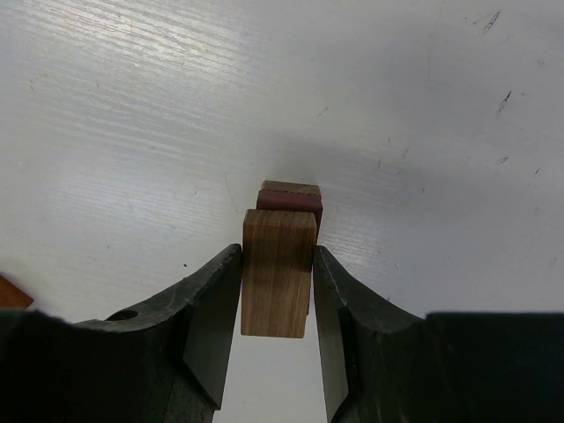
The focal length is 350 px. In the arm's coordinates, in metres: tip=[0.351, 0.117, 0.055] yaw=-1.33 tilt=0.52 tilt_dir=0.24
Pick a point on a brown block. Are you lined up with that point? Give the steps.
Brown block: at (278, 238)
Where the gripper would land: (276, 253)
Offset right in the image ≈ 0.002 m
Offset up in the image ≈ 0.011 m
Image right, in the arm's axes = (cos(yaw), sin(yaw)) = (cos(-1.33), sin(-1.33)) = (0.238, -0.971)
Image up, in the arm's axes = (-sin(yaw), cos(yaw)) = (0.971, 0.238)
Move = offset right · image right + offset up · image up = 0.002 · (0.238, -0.971) + 0.011 · (0.971, 0.238) = (0.011, 0.001) m
New position = tip + move = (0.351, 0.117) + (0.011, 0.001) = (0.362, 0.118) m
Distance to move = √(0.011² + 0.001²) = 0.011 m
Lined up (within 0.02 m)? 0.011 < 0.02, so yes
